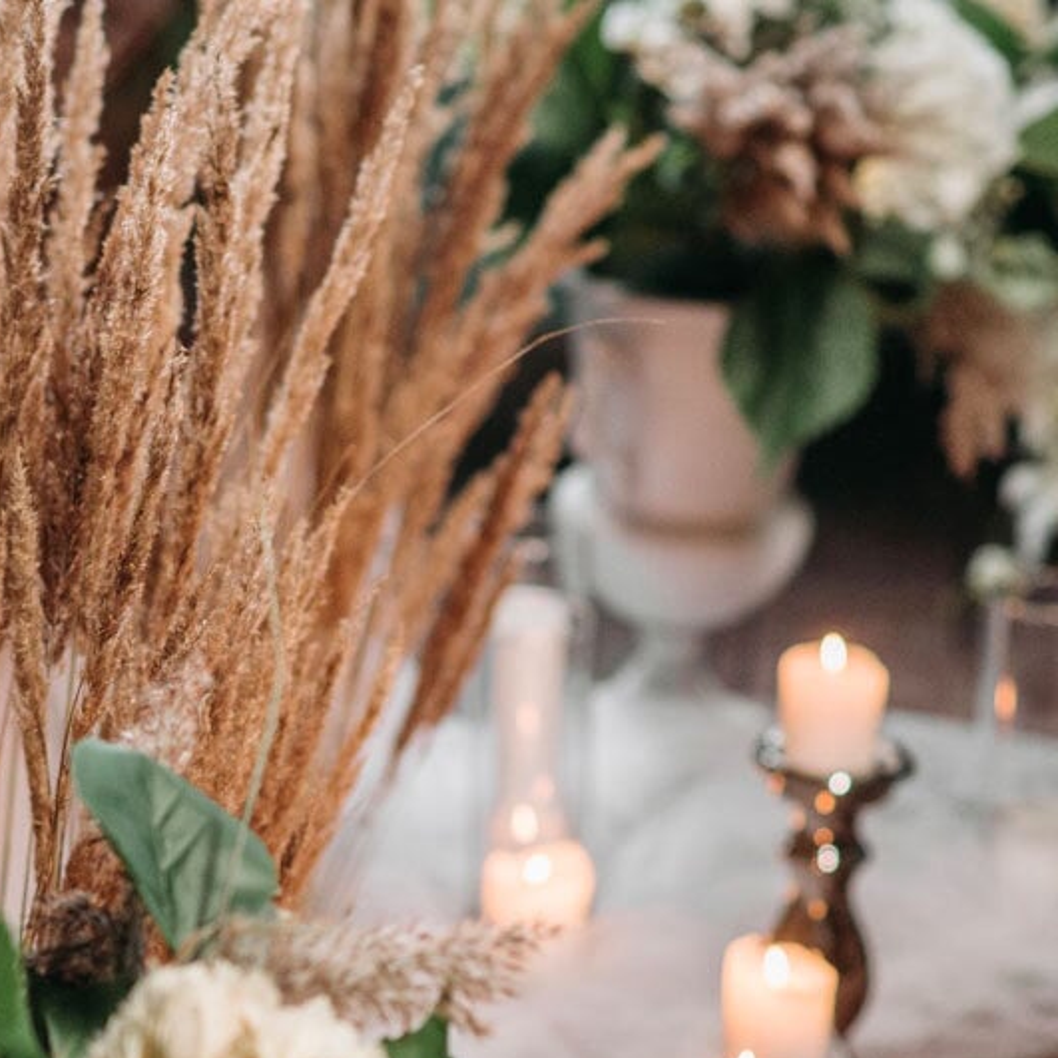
[request] i need the depth for the amber glass candlestick at (827, 859)
[cm]
[reply] Roughly 167 cm
